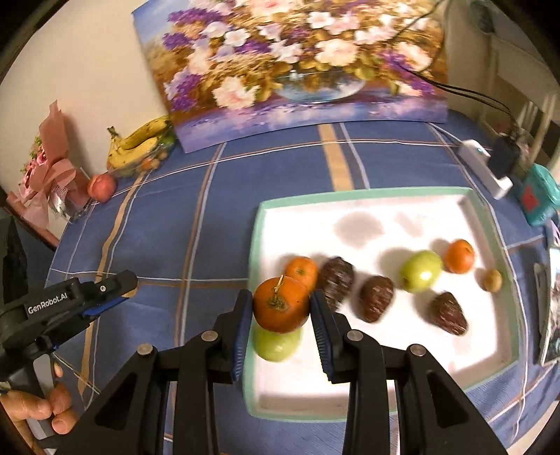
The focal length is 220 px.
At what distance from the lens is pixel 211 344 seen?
75mm

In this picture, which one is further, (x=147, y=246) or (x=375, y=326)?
(x=147, y=246)

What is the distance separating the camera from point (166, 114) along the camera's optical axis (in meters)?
0.416

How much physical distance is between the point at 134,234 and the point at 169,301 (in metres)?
0.170

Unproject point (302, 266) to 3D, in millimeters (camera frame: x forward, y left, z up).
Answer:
(200, -22, -24)

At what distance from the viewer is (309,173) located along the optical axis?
0.962ft

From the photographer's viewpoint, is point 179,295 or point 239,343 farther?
point 179,295

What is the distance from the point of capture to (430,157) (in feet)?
0.892

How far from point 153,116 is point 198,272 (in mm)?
444

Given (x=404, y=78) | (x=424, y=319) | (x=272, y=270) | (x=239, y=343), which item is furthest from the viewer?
(x=404, y=78)

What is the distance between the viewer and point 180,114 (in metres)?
0.351

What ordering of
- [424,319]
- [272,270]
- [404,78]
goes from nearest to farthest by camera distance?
[424,319] → [272,270] → [404,78]

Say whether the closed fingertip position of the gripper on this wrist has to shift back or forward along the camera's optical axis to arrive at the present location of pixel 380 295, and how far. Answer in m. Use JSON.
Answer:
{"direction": "forward", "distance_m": 0.040}

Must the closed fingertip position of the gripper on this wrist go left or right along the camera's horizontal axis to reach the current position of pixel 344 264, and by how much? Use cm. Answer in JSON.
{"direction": "right", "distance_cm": 5.8}

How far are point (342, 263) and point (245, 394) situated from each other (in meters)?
0.148

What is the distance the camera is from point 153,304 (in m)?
0.247

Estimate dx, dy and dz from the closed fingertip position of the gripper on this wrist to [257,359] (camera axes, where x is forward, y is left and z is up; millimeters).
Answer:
(50, 22, -76)

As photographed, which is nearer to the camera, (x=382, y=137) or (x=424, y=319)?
(x=424, y=319)

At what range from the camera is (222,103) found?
34.0cm

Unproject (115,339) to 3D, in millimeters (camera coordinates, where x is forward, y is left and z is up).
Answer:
(227, 246, -150)

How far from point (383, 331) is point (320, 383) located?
7.8cm

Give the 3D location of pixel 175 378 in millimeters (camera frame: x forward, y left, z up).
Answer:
(66, 42, -56)

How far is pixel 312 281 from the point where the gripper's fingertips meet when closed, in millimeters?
73

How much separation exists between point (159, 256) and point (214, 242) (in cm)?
9.7

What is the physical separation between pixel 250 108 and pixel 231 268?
299mm

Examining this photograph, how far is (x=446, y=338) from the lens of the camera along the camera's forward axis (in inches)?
5.95

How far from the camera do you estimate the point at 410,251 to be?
0.209 metres
